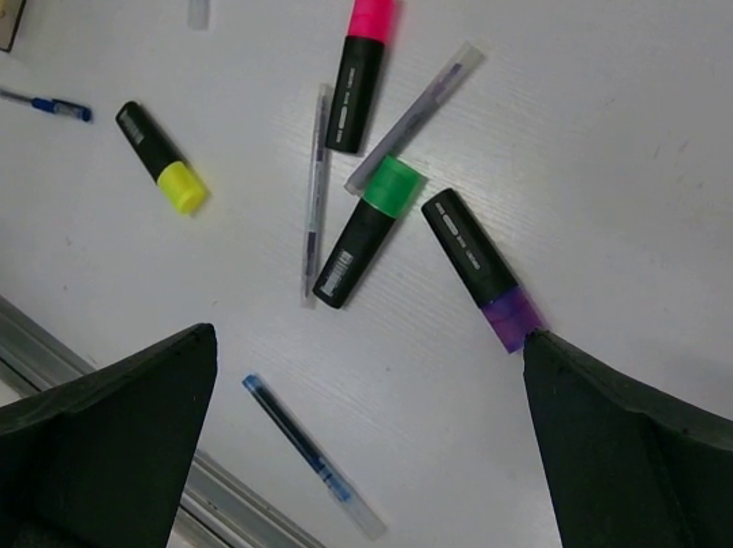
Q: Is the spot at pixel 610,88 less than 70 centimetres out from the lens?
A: yes
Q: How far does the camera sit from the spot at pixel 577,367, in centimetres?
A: roughly 10.7 centimetres
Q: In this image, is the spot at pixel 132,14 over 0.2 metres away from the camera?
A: yes
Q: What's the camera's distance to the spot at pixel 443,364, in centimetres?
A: roughly 33.6 centimetres
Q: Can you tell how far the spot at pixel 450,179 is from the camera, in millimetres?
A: roughly 332 millimetres
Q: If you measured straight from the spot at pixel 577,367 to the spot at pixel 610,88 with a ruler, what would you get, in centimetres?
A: roughly 24.3 centimetres
